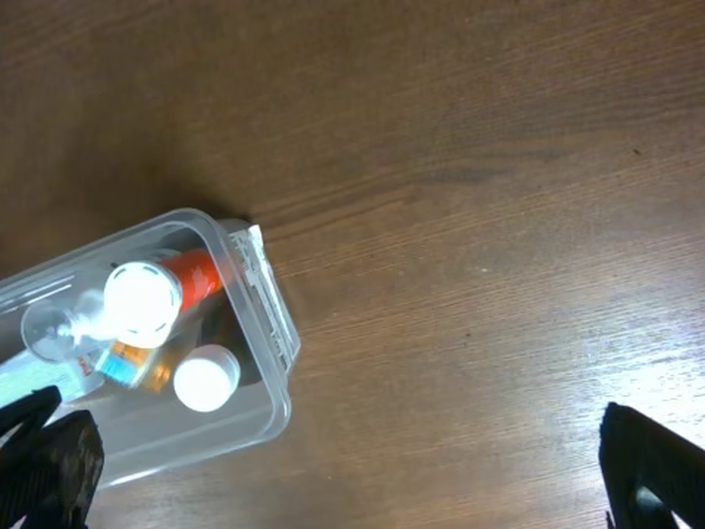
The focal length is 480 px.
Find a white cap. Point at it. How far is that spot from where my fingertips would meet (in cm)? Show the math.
Where the fingertips would meet: pixel (331, 437), depth ≈ 9.5 cm
White cap: pixel (207, 375), depth ≈ 23.9 cm
Ahead = object depth - fingertip depth = 23.9 - 9.5 = 14.4 cm
Right of the fingertips ≈ -6.2 cm
Down from the fingertips ≈ 2.2 cm
Distance = √(ahead² + right² + down²) = √(14.4² + (-6.2)² + 2.2²) = 15.8 cm
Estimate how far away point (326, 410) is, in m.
0.359
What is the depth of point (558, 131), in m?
0.304
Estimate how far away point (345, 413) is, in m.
0.358
